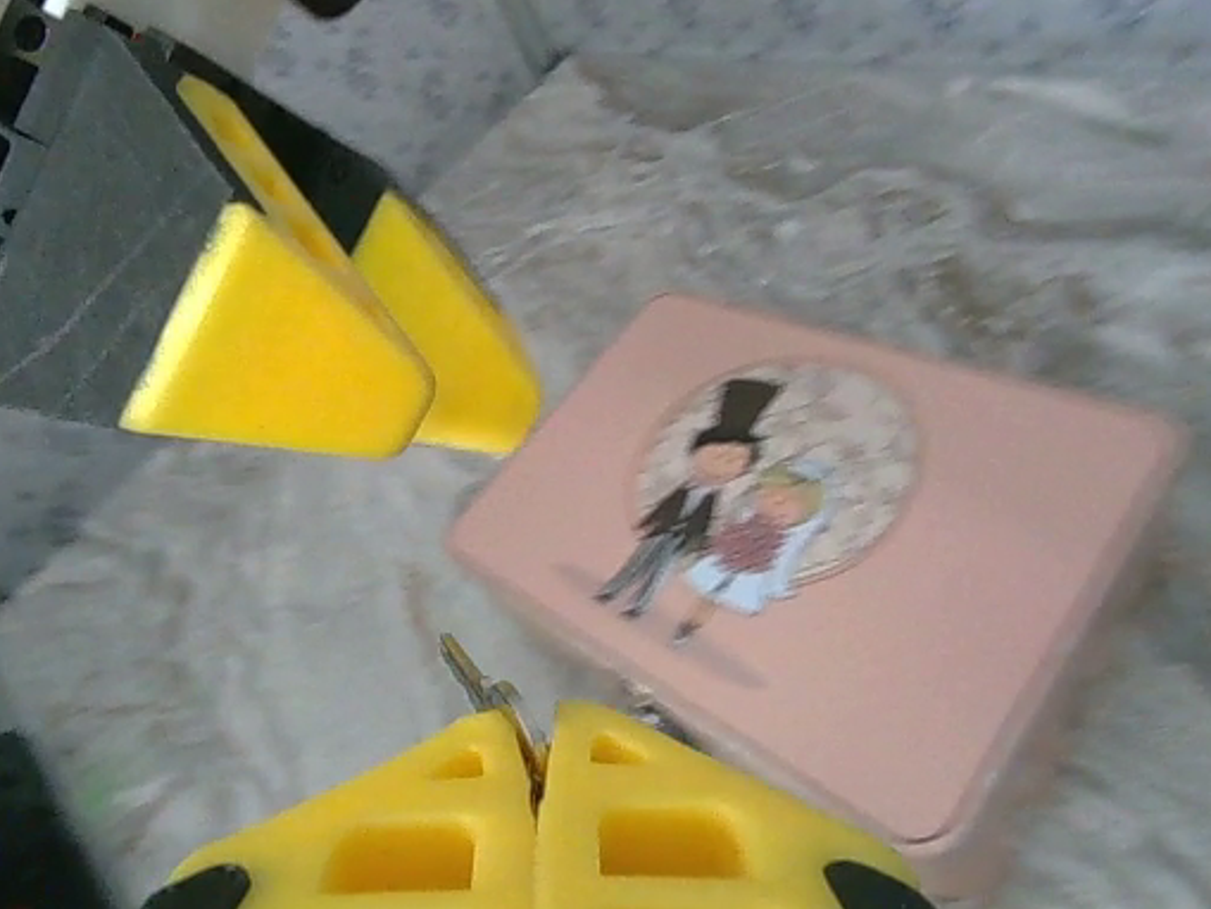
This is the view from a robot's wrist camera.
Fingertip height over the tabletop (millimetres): 302
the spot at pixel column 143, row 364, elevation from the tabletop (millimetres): 330
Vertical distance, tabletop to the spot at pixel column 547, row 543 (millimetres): 85
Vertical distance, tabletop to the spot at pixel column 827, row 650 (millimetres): 86
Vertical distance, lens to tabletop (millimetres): 385
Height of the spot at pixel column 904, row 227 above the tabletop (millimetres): 0
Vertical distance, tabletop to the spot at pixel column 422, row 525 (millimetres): 0
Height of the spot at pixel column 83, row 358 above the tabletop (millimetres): 332
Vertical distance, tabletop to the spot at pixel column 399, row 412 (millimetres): 305
